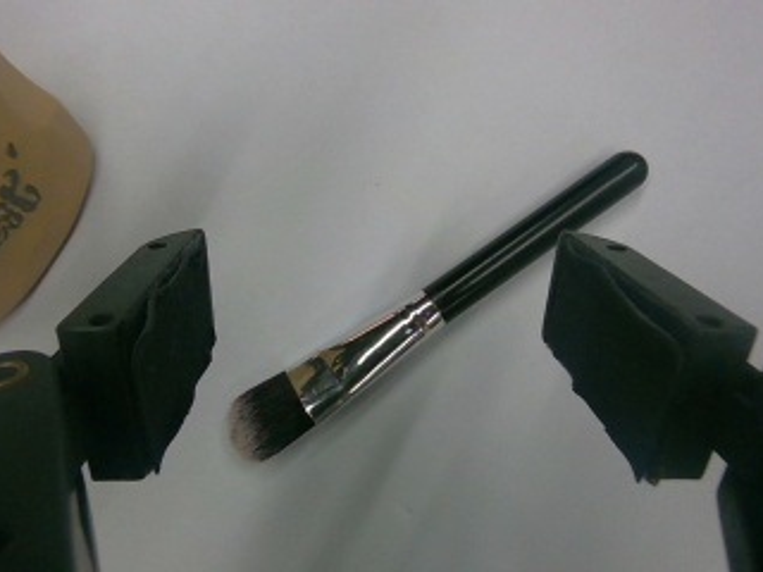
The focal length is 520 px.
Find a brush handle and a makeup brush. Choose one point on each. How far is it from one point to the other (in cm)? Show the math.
Brush handle: at (485, 270), depth: about 14.4 cm
Makeup brush: at (292, 401), depth: about 14.3 cm
Gap in the image plane: about 6.5 cm
Depth gap = 14.4 - 14.3 = 0.1 cm
Distance = sqrt(gap in the image plane^2 + depth gap^2) = sqrt(6.5^2 + 0.1^2) = 6.5 cm
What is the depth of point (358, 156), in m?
0.16
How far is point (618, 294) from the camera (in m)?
0.08
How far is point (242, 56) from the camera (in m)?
0.17
